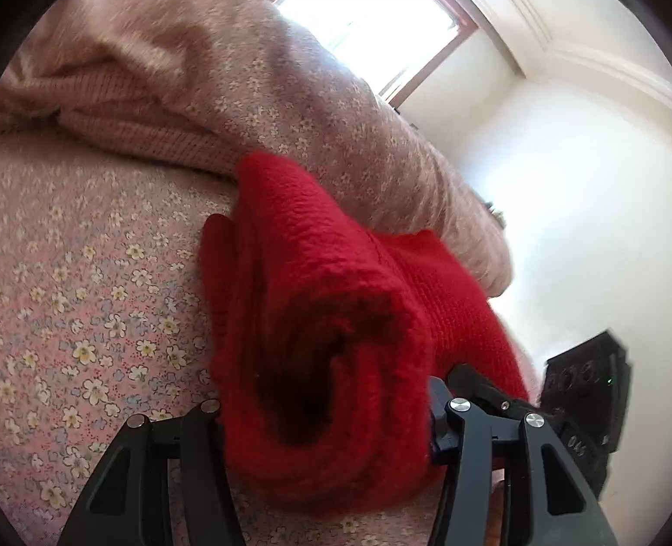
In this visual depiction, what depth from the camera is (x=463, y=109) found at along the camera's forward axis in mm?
2001

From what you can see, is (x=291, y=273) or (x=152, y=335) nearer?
(x=291, y=273)

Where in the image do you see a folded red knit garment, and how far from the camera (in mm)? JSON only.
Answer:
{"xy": [318, 341], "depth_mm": 78}

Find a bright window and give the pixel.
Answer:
[371,32]

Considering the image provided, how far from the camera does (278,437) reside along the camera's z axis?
0.070 metres

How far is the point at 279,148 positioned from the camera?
215 millimetres

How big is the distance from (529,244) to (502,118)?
1.346 metres

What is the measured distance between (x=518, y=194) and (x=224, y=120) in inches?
79.18

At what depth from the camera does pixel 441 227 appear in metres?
0.380

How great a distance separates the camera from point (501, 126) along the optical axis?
1.806 meters

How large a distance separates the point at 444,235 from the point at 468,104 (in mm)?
2473

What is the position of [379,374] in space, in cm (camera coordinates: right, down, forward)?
(1.2, 2.8, 7.1)

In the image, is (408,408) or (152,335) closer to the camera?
(408,408)

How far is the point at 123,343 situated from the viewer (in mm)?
88

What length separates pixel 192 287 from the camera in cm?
13.7

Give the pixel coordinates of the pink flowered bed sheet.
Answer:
(84, 271)

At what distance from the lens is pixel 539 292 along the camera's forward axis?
124.1 cm

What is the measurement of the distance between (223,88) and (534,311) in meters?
1.682

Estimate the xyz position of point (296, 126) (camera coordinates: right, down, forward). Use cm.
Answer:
(-3.6, -13.3, 21.4)

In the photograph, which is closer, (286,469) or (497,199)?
(286,469)
